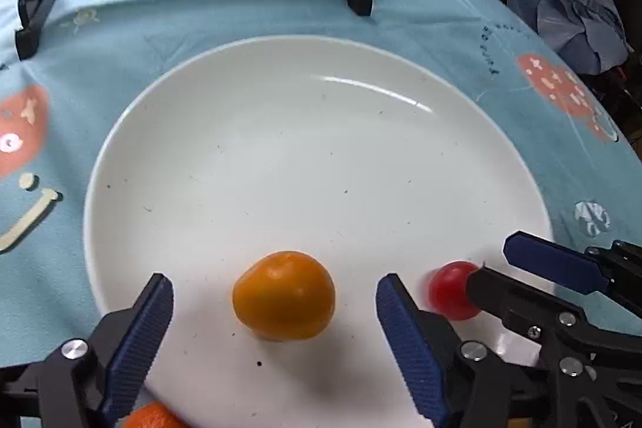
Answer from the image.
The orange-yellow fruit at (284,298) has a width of 4 cm.
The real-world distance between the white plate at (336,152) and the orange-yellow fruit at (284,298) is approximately 11 cm.
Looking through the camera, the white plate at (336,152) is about 22 cm away.
